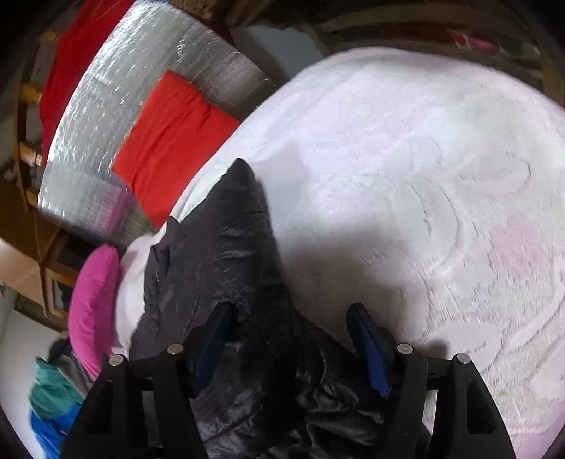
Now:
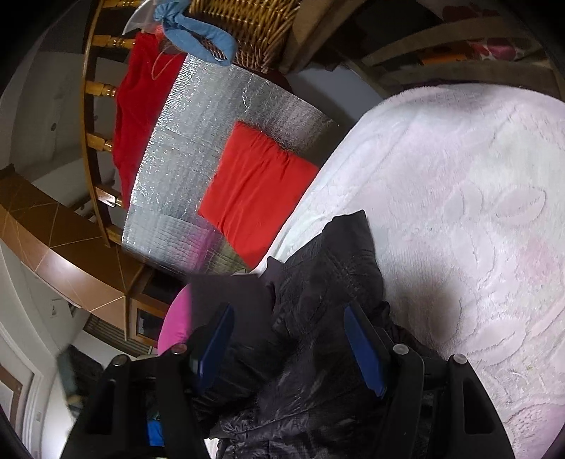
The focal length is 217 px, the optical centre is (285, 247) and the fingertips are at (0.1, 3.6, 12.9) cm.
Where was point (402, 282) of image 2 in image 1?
[311, 253]
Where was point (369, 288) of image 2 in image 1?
[261, 260]
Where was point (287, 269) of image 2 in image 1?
[182, 230]
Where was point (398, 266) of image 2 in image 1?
[308, 229]
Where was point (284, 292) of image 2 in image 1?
[176, 258]
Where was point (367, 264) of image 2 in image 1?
[258, 230]
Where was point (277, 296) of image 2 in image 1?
[171, 262]
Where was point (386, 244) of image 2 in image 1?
[296, 201]
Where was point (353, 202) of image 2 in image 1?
[264, 152]
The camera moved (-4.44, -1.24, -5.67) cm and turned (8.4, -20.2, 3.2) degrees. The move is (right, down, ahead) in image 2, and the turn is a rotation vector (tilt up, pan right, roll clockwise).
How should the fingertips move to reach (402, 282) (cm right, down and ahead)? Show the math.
In image 1: (311, 253)
Lens distortion: too large to triangulate
Depth ~ 19.3 cm
Right of the camera ~ 11.7 cm
Down from the camera ~ 3.5 cm
From the fingertips = (right, down, depth) - fingertips = (11.7, 3.5, 19.3) - (0.1, 3.6, 12.9) = (11.6, -0.1, 6.4) cm
If I closed now, would that point be between the fingertips? no
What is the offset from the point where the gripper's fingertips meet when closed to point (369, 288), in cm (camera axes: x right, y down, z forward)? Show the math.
In image 1: (261, 260)
Lens distortion: too large to triangulate
Depth ~ 18.7 cm
Right of the camera ~ 7.7 cm
Down from the camera ~ 3.7 cm
From the fingertips = (right, down, depth) - fingertips = (7.7, 3.7, 18.7) - (0.1, 3.6, 12.9) = (7.6, 0.1, 5.8) cm
If I closed now, would that point be between the fingertips? no
